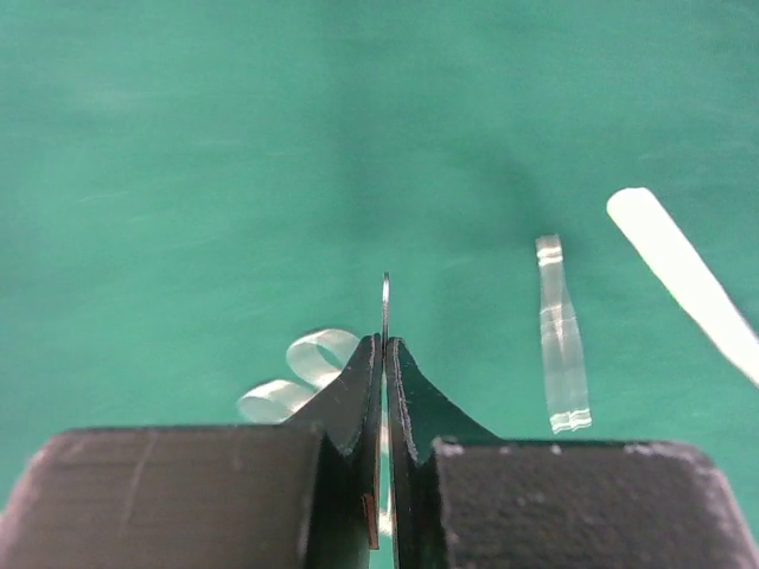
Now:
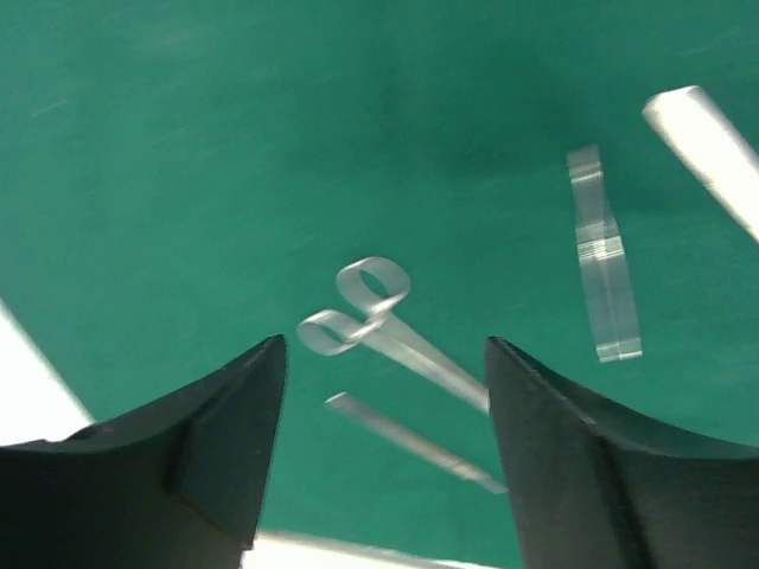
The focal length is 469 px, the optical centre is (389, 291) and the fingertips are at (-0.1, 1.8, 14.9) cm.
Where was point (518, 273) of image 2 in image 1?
[480, 348]
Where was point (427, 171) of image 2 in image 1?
[394, 247]
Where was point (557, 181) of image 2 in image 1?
[524, 262]
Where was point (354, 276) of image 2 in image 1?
[305, 350]
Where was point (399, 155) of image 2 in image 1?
[365, 231]
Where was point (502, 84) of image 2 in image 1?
[476, 171]
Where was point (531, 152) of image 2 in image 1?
[501, 235]
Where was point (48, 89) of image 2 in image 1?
out of view
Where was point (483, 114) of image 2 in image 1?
[455, 197]
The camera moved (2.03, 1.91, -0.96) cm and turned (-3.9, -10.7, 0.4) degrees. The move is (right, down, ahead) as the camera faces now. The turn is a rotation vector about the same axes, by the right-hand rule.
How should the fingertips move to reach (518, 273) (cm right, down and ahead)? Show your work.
Match in image 1: (480, 348)
Lens distortion: small
Corrected for the turn = (480, 348) rotated by (3.9, 10.7, -0.4) degrees = (575, 317)
Shift in x = 575 - 518 = 57 px
Pixels from centre = 575 - 389 = 186 px
Depth = (focal length * move right - pixels from centre * move ahead) / shift = (469 * 2.03 - 186 * (-0.96)) / 57 = (952.07 - (-178.56)) / 57 = 1130.63 / 57 = 19.8 cm
Right of the camera = (x - centre x) * depth / focal length = (518 - 389) * 19.8 / 469 = 5.4 cm
Down from the camera = (y - centre y) * depth / focal length = (273 - 291) * 19.8 / 469 = -0.8 cm
From the fingertips = (right, down, depth) - fingertips = (5.4, -0.8, 19.8) - (-0.1, 1.8, 14.9) = (5.5, -2.6, 4.9) cm
Is that point where the fingertips would close? no
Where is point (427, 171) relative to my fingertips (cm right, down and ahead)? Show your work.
Match in image 1: (394, 247)
Lens distortion: small
Corrected for the turn = (394, 247) rotated by (3.9, 10.7, -0.4) degrees = (483, 213)
Shift in x = 483 - 427 = 56 px
Pixels from centre = 483 - 389 = 94 px
Depth = (focal length * move right - pixels from centre * move ahead) / shift = (469 * 2.03 - 94 * (-0.96)) / 56 = (952.07 - (-90.24)) / 56 = 1042.31 / 56 = 18.6 cm
Right of the camera = (x - centre x) * depth / focal length = (427 - 389) * 18.6 / 469 = 1.5 cm
Down from the camera = (y - centre y) * depth / focal length = (171 - 291) * 18.6 / 469 = -4.8 cm
From the fingertips = (right, down, depth) - fingertips = (1.5, -4.8, 18.6) - (-0.1, 1.8, 14.9) = (1.6, -6.6, 3.7) cm
Is that point where the fingertips would close? no
